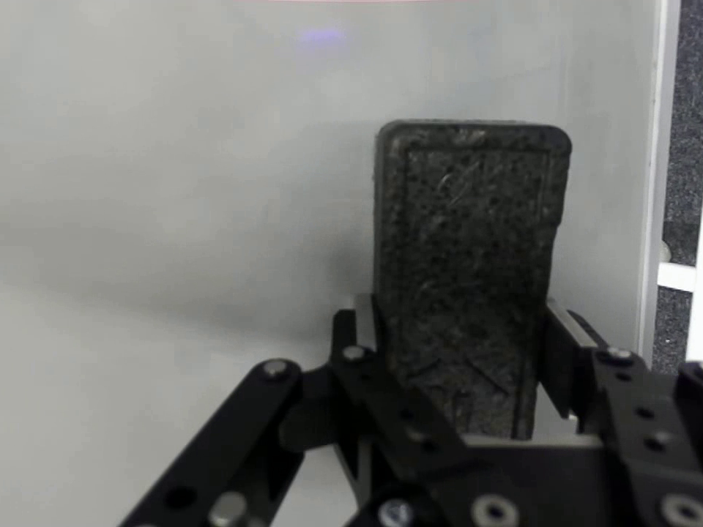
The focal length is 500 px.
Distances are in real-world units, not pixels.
> How far are the spot at pixel (386, 74) and the spot at pixel (185, 416) from each other?
138 mm
> What's the camera depth reading for the spot at pixel (228, 429)?
100 mm
> Looking at this photo, what's the depth of the spot at pixel (386, 74)?
174 mm
> Let me know how far beyond the spot at pixel (287, 386) the spot at pixel (404, 72) sits along the viewing direction.
63 mm
> Is the spot at pixel (398, 94) nearer to the point the photo was taken from than the spot at pixel (401, 438)?
nope
> i need the depth for the spot at pixel (185, 416)
175 mm
> What is the true 3D distance from the spot at pixel (401, 438) to the spot at pixel (398, 94)?
126 mm
